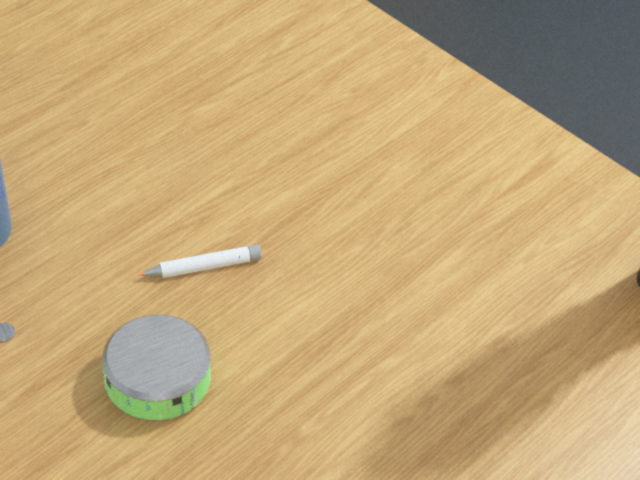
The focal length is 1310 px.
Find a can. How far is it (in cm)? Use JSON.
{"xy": [156, 367], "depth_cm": 102.1}
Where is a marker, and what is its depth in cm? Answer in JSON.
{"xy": [204, 262], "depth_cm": 112.7}
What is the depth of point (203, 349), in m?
1.035
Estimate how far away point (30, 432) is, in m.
1.016
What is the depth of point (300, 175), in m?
1.220
